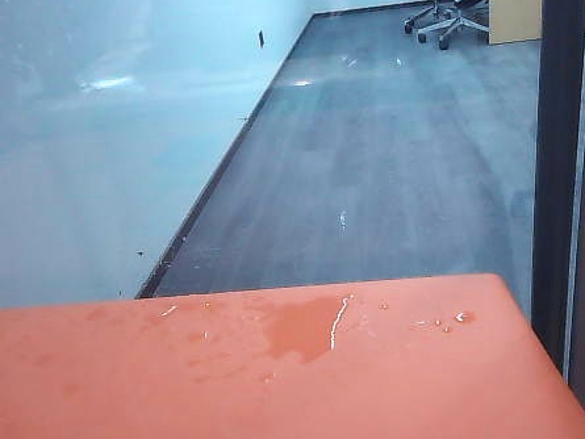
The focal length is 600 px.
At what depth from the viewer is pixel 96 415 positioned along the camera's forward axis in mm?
415

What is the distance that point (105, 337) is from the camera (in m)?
0.499

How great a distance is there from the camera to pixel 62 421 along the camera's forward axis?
0.417 metres

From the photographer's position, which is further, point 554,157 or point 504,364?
point 554,157

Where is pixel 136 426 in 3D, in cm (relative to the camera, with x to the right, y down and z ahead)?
(-10.2, 13.5, 39.9)

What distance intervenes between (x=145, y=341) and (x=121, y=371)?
36 mm

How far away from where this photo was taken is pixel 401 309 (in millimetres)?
467

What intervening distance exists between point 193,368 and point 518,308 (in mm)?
249

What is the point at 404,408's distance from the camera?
0.372 m

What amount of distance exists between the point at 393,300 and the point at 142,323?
0.686ft

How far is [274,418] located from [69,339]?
210 mm

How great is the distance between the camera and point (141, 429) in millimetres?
396

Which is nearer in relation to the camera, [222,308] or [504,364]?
[504,364]

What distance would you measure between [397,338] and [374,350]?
0.021 meters

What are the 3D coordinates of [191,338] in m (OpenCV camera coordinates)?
(-0.079, 0.094, 0.478)

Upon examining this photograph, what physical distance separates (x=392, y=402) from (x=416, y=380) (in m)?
0.026

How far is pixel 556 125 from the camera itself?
1.637 feet

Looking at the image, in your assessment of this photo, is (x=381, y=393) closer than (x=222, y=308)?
Yes

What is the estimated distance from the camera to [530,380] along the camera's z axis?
0.374m

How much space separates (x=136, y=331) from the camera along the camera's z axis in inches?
19.68

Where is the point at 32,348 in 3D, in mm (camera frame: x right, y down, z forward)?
(-208, 105, 501)
